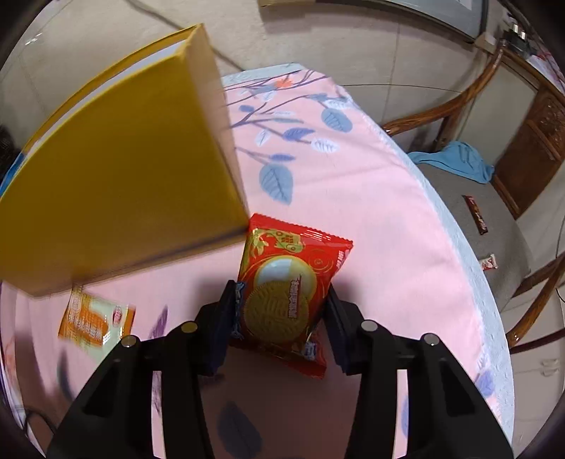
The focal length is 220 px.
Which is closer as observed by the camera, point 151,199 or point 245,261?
point 151,199

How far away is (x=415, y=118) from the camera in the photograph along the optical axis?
40.2 centimetres

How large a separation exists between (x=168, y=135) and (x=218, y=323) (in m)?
0.073

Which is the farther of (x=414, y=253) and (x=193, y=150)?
(x=414, y=253)

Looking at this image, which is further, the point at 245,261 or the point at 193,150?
the point at 245,261

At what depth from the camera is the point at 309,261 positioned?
4.38 inches

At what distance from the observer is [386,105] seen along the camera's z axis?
1.583 ft

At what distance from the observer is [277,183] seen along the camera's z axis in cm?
16.8

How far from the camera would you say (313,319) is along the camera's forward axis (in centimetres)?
9.9

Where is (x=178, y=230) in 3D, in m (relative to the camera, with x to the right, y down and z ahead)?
(-0.058, -0.001, 0.113)

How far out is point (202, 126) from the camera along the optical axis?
0.066 metres

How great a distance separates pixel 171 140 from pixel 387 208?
145 mm

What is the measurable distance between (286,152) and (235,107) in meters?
0.127

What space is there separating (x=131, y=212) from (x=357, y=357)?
0.382ft

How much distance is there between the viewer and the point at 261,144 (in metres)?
0.195

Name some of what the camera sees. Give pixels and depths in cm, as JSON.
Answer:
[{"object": "red biscuit packet", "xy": [288, 282], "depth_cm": 10.5}]

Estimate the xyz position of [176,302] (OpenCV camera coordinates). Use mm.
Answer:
(-71, 48, 129)

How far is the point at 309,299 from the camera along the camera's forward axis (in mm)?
101
